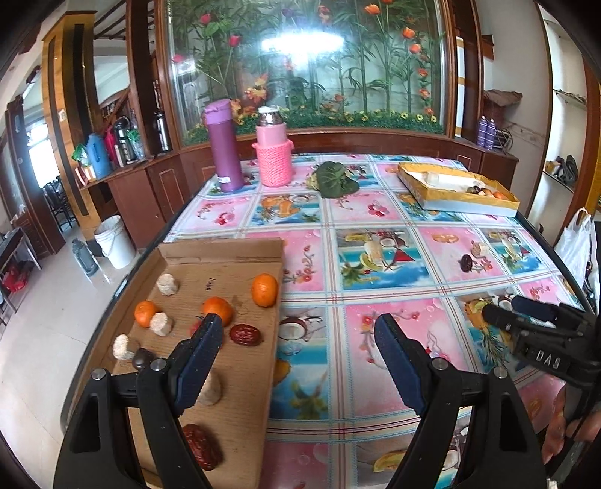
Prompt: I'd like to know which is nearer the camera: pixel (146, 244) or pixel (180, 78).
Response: Of pixel (146, 244) and pixel (180, 78), nearest the camera position is pixel (180, 78).

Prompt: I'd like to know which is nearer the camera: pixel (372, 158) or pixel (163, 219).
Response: Of pixel (372, 158) and pixel (163, 219), nearest the camera position is pixel (372, 158).

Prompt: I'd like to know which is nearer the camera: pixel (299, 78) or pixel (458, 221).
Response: Of pixel (299, 78) and pixel (458, 221), nearest the camera position is pixel (458, 221).

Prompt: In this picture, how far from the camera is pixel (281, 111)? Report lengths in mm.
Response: From the lens, pixel (281, 111) is about 1204 millimeters away.

